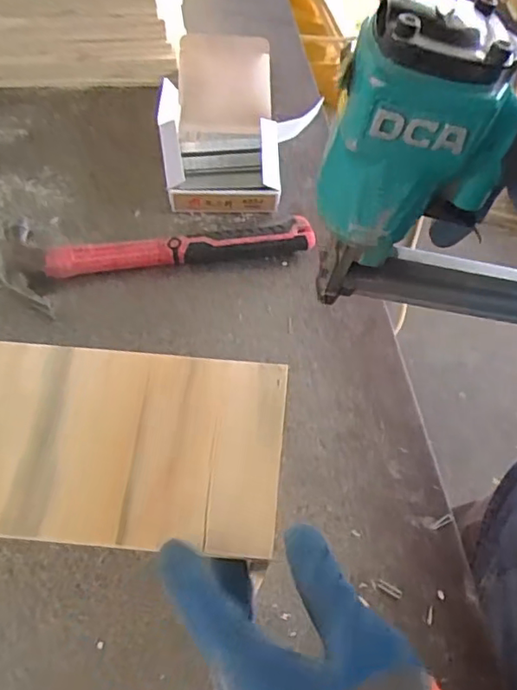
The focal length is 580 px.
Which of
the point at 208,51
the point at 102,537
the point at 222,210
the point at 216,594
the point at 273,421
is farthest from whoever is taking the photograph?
the point at 208,51

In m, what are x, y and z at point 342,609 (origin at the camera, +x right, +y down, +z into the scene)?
(0.040, 0.127, 0.273)

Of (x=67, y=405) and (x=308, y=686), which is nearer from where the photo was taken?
(x=308, y=686)

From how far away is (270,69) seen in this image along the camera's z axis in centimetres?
78.0

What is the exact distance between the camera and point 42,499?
12.28 inches

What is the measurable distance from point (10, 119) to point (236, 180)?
0.331 metres

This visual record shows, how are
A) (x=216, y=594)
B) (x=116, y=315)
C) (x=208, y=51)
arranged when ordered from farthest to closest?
(x=208, y=51) → (x=116, y=315) → (x=216, y=594)

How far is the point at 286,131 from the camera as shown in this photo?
2.314ft

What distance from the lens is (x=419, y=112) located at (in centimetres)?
22.2

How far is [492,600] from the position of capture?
21.57 inches

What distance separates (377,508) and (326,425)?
0.088 m

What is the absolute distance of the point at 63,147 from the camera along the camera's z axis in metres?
0.729

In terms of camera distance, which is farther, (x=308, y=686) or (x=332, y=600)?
(x=332, y=600)

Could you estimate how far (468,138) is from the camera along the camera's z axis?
22.9cm

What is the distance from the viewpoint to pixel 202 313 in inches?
23.49

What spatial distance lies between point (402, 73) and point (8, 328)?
0.488 metres

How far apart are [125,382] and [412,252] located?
7.22 inches

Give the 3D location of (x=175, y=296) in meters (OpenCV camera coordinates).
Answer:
(-0.087, -0.050, 0.606)

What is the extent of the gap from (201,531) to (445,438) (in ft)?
3.822

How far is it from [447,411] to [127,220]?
3.211 feet

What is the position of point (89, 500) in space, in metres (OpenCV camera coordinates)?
(-0.091, 0.084, 0.311)

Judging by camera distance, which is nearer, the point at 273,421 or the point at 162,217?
the point at 273,421

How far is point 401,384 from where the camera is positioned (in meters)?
0.578
